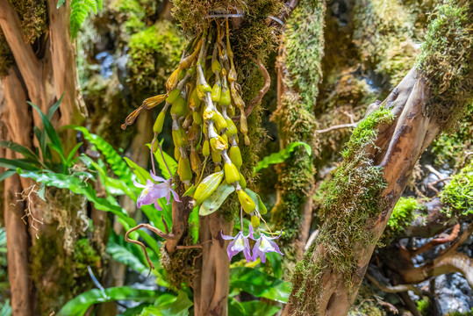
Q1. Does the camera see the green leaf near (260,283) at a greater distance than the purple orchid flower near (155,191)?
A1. Yep

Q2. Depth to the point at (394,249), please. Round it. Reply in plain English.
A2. From where the picture was taken, the point at (394,249) is about 118 cm away.

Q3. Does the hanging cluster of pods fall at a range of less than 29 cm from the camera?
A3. Nope

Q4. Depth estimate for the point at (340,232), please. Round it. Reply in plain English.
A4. The range from the camera to the point at (340,232) is 81 cm.

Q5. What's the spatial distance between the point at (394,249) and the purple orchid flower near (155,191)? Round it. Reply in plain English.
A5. The distance from the point at (394,249) to the purple orchid flower near (155,191) is 69 cm.

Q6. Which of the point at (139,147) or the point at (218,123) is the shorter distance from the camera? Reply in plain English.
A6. Weighing the point at (139,147) against the point at (218,123) for camera distance, the nearer is the point at (218,123).

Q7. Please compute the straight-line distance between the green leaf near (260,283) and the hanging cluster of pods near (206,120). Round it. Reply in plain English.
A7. The distance of the green leaf near (260,283) from the hanging cluster of pods near (206,120) is about 47 cm.

